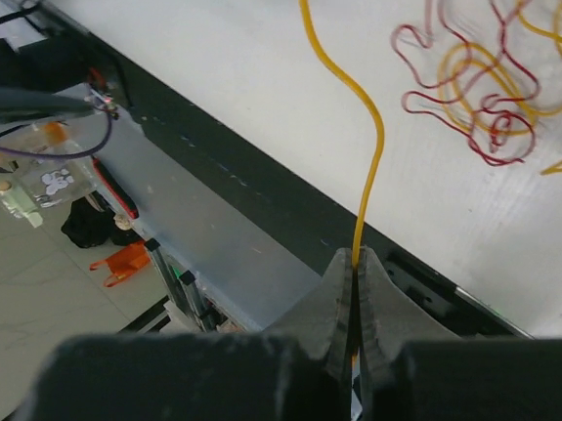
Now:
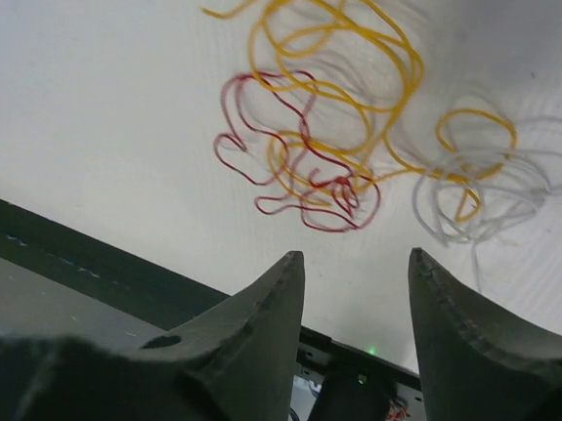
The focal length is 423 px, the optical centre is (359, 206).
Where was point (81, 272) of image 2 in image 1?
[232, 179]
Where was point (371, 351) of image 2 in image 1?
[498, 311]
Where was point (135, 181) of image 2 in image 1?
[307, 84]
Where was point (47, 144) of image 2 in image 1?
[238, 41]
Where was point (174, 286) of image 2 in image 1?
[311, 204]
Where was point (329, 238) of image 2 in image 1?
[494, 167]
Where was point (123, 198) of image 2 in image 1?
[291, 103]
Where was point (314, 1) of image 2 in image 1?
out of view
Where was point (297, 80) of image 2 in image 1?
out of view
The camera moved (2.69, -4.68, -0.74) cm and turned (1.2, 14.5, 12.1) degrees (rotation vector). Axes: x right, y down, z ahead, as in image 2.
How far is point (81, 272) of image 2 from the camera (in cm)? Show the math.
Same point in image 1: (232, 179)
Lens distortion: small
Corrected for the turn = (232, 179) rotated by (-1.2, -14.5, -12.1) degrees = (101, 228)
Shift in y = 228 - 272 = -44 px
Pixels from centre = 228 - 206 = 22 px
Depth = (focal length * move down - pixels from centre * move ahead) / shift = (423 * (-4.68) - 22 * (-0.74)) / (-44) = (-1979.64 - (-16.28)) / (-44) = -1963.36 / (-44) = 44.6 cm
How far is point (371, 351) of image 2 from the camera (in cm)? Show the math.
Same point in image 1: (498, 311)
Lens distortion: small
Corrected for the turn = (498, 311) rotated by (-1.2, -14.5, -12.1) degrees = (406, 295)
Shift in y = 295 - 351 = -56 px
Pixels from centre = 295 - 206 = 89 px
Depth = (focal length * move down - pixels from centre * move ahead) / shift = (423 * (-4.68) - 89 * (-0.74)) / (-56) = (-1979.64 - (-65.86)) / (-56) = -1913.78 / (-56) = 34.2 cm
